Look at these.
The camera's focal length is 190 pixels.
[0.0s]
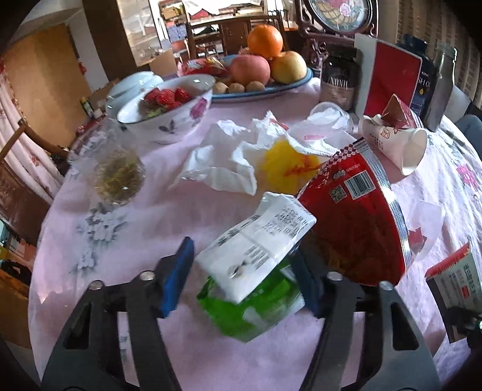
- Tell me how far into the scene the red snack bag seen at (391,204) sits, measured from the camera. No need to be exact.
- approximately 91 mm
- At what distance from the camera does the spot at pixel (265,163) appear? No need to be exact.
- approximately 156 mm
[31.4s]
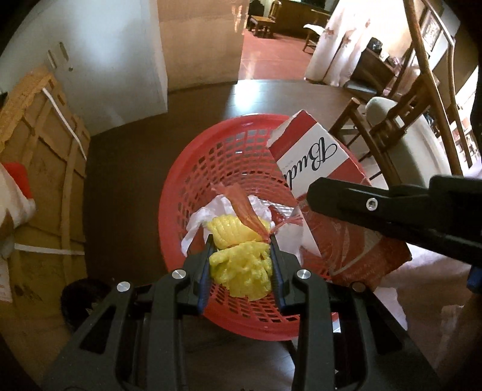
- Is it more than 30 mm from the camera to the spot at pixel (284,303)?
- yes
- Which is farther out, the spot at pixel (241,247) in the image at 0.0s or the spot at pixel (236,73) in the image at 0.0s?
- the spot at pixel (236,73) in the image at 0.0s
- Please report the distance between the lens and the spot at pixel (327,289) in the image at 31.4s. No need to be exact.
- approximately 63 mm
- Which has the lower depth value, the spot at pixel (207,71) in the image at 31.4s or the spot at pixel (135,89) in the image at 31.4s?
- the spot at pixel (135,89) in the image at 31.4s
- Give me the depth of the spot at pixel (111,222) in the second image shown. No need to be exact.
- approximately 638 mm
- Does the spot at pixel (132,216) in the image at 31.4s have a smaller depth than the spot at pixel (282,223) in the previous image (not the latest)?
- no
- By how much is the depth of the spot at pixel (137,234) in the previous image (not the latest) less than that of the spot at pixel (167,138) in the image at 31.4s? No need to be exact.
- 680 mm
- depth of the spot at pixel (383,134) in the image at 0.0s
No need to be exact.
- approximately 150 mm
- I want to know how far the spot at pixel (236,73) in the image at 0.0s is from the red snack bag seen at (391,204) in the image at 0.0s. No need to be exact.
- approximately 315 mm
